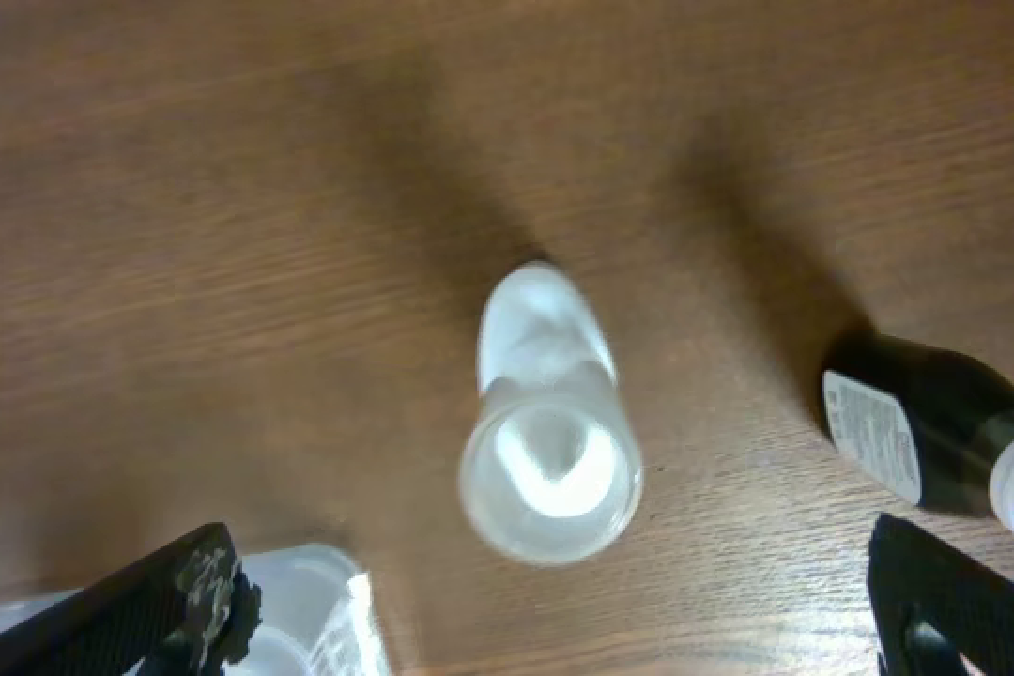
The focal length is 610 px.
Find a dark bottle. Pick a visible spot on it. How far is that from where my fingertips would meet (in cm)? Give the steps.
Where the fingertips would meet: at (528, 559), depth ≈ 9.5 cm
Dark bottle: at (934, 423), depth ≈ 17.0 cm
Ahead = object depth - fingertip depth = 17.0 - 9.5 = 7.5 cm
Right of the fingertips ≈ 11.4 cm
Down from the fingertips ≈ -1.0 cm
Total distance = √(ahead² + right² + down²) = √(7.5² + 11.4² + (-1.0)²) = 13.7 cm
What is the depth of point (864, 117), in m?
0.226
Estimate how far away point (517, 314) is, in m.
0.222
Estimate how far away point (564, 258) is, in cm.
23.4
